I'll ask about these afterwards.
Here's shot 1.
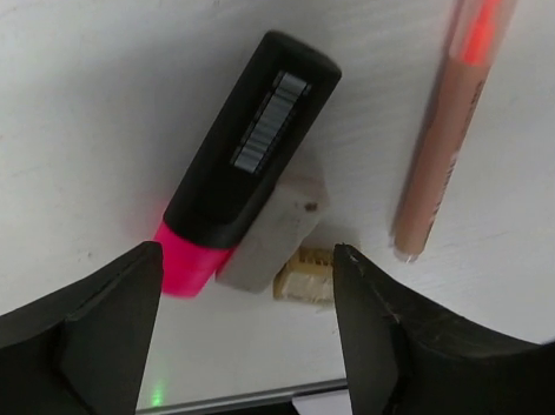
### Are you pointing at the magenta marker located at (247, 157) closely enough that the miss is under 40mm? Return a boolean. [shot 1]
True

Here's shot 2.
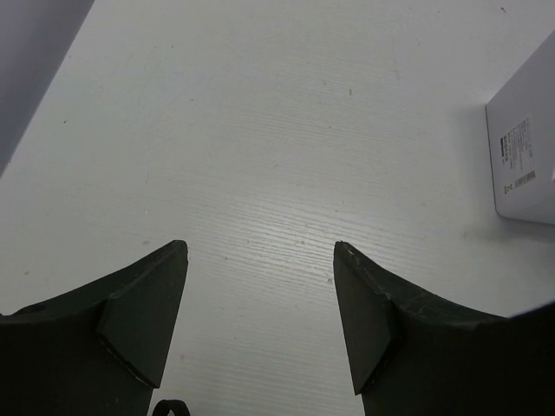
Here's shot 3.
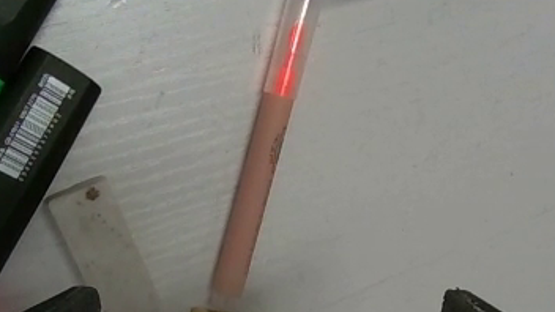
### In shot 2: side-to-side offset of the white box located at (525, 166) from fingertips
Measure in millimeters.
Right by 232mm.

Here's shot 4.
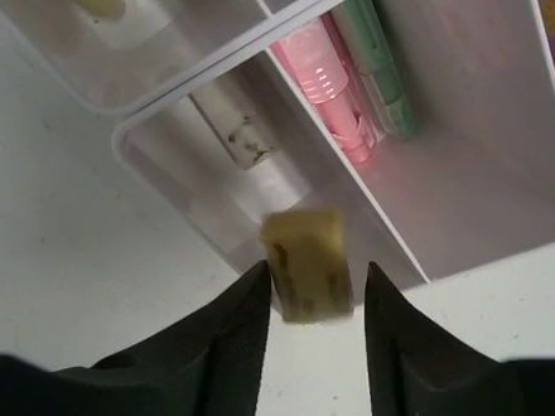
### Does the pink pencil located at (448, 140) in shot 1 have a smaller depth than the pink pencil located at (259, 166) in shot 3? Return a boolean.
True

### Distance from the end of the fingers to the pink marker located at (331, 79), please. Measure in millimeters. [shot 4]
86mm.

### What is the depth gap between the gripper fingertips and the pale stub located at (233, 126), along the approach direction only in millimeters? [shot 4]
72mm.

